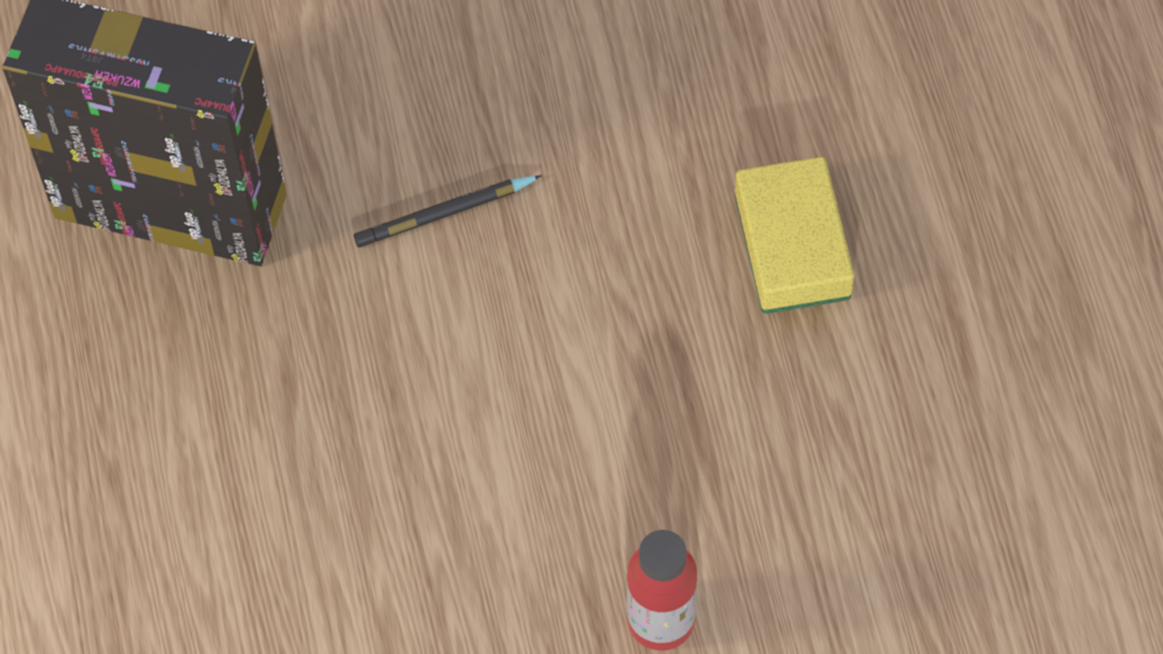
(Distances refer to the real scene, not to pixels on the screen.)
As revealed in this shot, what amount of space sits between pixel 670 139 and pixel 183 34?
381 mm

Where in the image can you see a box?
[148, 128]

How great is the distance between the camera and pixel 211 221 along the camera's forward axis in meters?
2.12

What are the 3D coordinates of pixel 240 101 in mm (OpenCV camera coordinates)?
(-221, -146, 2007)

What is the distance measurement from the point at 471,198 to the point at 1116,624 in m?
0.53

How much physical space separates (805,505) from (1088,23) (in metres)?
0.44

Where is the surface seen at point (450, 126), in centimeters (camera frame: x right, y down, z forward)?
(-9.4, -14.3, 221.8)

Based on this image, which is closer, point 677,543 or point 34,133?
point 677,543

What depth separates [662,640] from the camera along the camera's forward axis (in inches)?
79.59

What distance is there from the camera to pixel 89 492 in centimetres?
209.5

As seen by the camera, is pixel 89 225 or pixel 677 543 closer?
pixel 677 543

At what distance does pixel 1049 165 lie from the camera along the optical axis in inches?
86.50

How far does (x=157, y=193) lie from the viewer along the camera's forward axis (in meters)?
2.11

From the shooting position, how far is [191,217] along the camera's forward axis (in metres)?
2.13

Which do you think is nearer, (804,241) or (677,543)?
(677,543)

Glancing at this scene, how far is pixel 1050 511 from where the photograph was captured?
2.08 m

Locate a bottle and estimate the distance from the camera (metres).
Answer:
(661, 591), 1.958 metres

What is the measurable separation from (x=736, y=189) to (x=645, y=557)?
340mm

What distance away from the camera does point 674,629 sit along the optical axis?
2008mm
